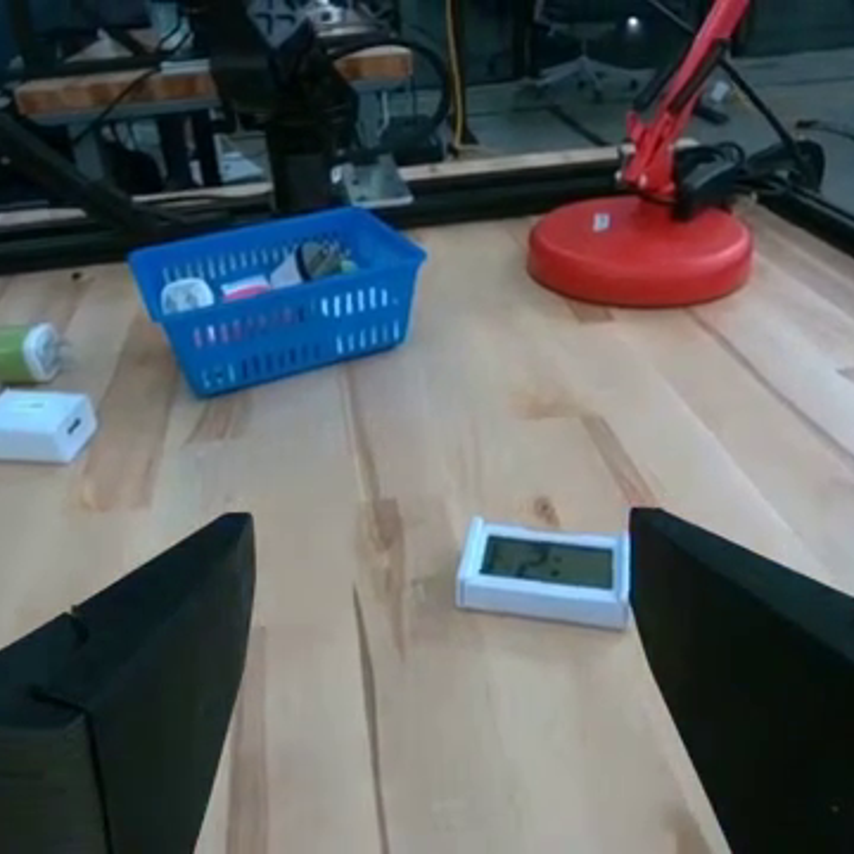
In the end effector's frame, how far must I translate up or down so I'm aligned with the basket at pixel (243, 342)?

Shift 5.0cm down.

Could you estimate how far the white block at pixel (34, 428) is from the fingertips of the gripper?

32.3cm in a straight line.

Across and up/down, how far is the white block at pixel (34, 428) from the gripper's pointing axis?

It's 18.1cm left and 8.0cm down.

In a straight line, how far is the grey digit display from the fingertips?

Looks like 18.4cm.

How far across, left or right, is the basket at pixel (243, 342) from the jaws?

From here, 8.5cm left.

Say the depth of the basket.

That's 41.1cm.

